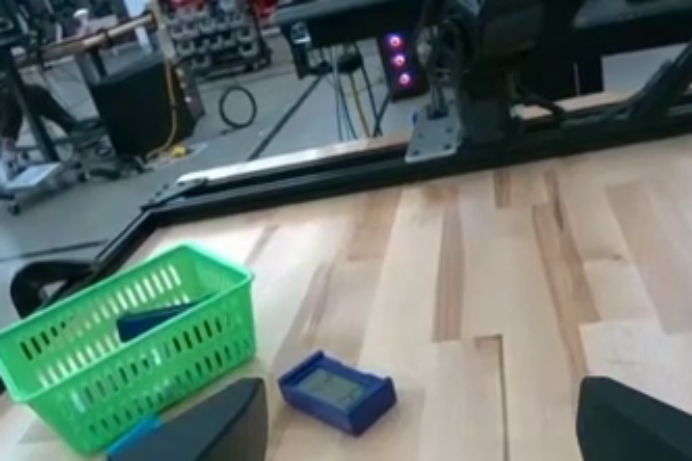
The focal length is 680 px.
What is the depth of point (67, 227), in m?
3.717
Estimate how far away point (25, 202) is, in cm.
438.7
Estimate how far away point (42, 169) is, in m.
4.311
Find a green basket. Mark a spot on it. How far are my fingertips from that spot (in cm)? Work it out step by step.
Where the fingertips would meet: pixel (428, 401), depth ~ 11.0 cm
Green basket: pixel (94, 383), depth ~ 37.6 cm
Ahead = object depth - fingertip depth = 37.6 - 11.0 = 26.6 cm
Right of the fingertips ~ -16.2 cm
Down from the fingertips ~ 3.6 cm
Total distance = sqrt(ahead**2 + right**2 + down**2) = sqrt(26.6**2 + (-16.2)**2 + 3.6**2) = 31.4 cm
